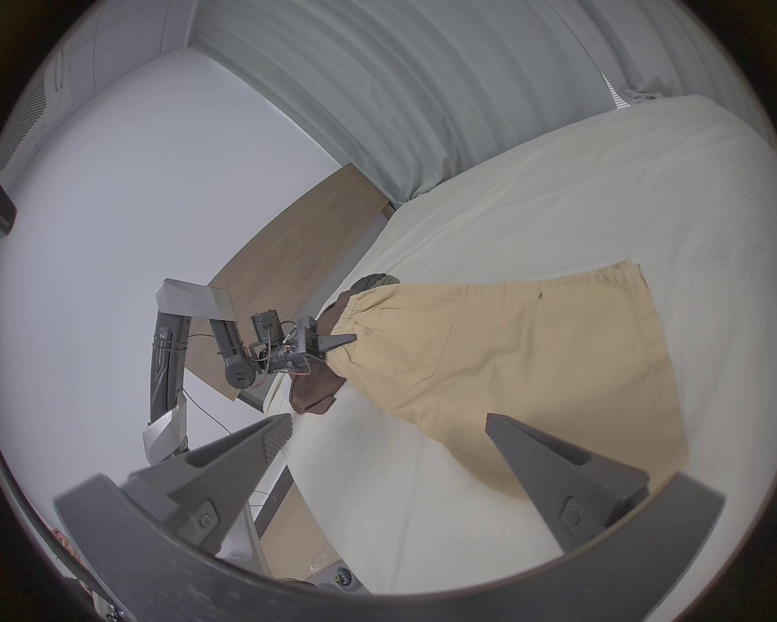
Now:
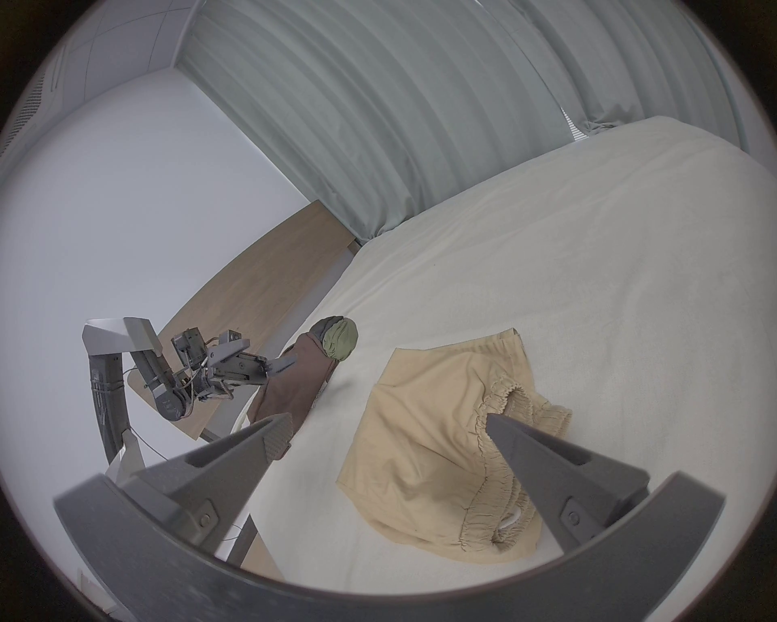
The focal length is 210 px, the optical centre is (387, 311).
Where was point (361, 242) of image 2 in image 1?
[395, 205]
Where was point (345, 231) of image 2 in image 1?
[379, 194]
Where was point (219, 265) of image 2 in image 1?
[254, 229]
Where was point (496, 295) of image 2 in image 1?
[553, 247]
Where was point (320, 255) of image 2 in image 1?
[355, 218]
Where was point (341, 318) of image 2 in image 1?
[384, 275]
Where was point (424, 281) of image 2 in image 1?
[473, 236]
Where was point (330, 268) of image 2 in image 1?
[364, 231]
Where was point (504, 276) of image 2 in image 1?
[559, 229]
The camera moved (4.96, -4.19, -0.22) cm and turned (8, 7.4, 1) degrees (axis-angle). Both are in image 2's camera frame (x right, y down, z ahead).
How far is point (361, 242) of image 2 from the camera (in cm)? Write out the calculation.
Match in image 1: (395, 205)
Lens distortion: small
Without the rotation = (395, 205) rotated by (-8, -7.4, -1) degrees = (367, 239)
Disparity in x = 367 - 361 = 6 px, too small to triangulate
Depth by eye ≈ 147.9 cm
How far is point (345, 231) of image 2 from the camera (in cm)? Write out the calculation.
Match in image 1: (379, 194)
Lens distortion: too large to triangulate
Depth by eye ≈ 142.2 cm
